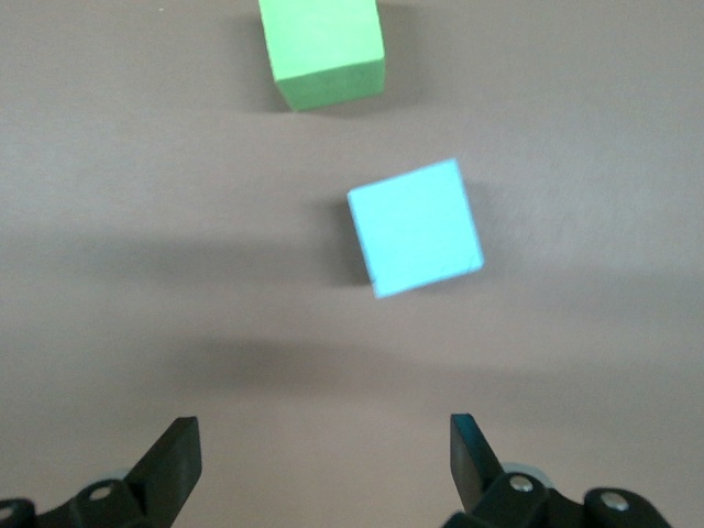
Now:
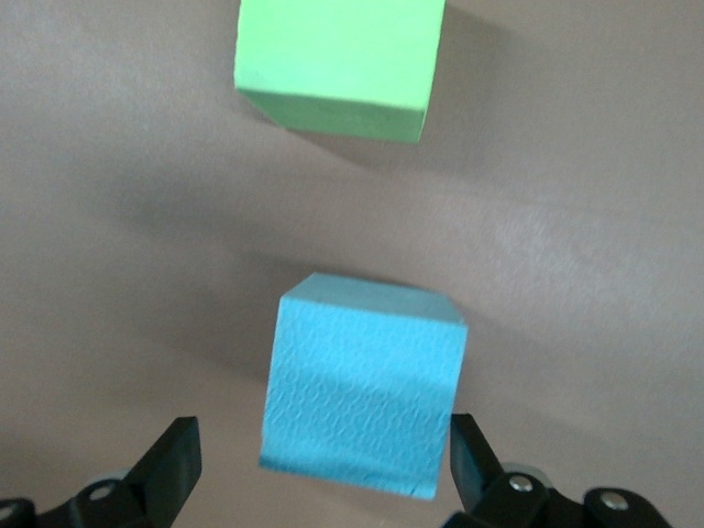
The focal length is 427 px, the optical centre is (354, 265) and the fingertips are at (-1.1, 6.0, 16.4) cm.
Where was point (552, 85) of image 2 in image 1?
[452, 31]
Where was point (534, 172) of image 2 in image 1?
[460, 86]
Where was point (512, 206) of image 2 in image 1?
[454, 111]
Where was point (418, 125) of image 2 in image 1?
[381, 74]
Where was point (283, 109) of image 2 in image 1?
[300, 90]
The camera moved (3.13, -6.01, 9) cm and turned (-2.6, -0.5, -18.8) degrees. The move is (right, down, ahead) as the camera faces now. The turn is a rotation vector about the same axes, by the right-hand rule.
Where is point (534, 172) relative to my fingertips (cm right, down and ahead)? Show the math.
Same point in image 1: (460, 86)
Lens distortion: small
Corrected for the turn = (460, 86) rotated by (2.6, 0.5, 18.8) degrees = (522, 108)
Parallax in y = 108 - 172 = -64 px
Pixels from centre = 108 - 265 = -157 px
Depth = (focal length * move down - pixels from centre * move ahead) / parallax = (427 * (-6.01) - (-157) * 9) / (-64) = (-2566.27 - (-1413)) / (-64) = -1153.27 / (-64) = 18.0 cm
Right of the camera = (x - centre x) * depth / focal length = (534 - 354) * 18.0 / 427 = 7.6 cm
Down from the camera = (y - centre y) * depth / focal length = (172 - 265) * 18.0 / 427 = -3.9 cm
From the fingertips = (right, down, depth) - fingertips = (7.6, -3.9, 18.0) - (-1.1, 6.0, 16.4) = (8.7, -9.9, 1.6) cm
Between the fingers? no
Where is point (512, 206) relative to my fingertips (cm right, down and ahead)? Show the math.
Same point in image 1: (454, 111)
Lens distortion: small
Corrected for the turn = (454, 111) rotated by (2.6, 0.5, 18.8) degrees = (508, 131)
Parallax in y = 131 - 206 = -75 px
Pixels from centre = 131 - 265 = -134 px
Depth = (focal length * move down - pixels from centre * move ahead) / parallax = (427 * (-6.01) - (-134) * 9) / (-75) = (-2566.27 - (-1206)) / (-75) = -1360.27 / (-75) = 18.1 cm
Right of the camera = (x - centre x) * depth / focal length = (512 - 354) * 18.1 / 427 = 6.7 cm
Down from the camera = (y - centre y) * depth / focal length = (206 - 265) * 18.1 / 427 = -2.5 cm
From the fingertips = (right, down, depth) - fingertips = (6.7, -2.5, 18.1) - (-1.1, 6.0, 16.4) = (7.8, -8.5, 1.7) cm
Between the fingers? no
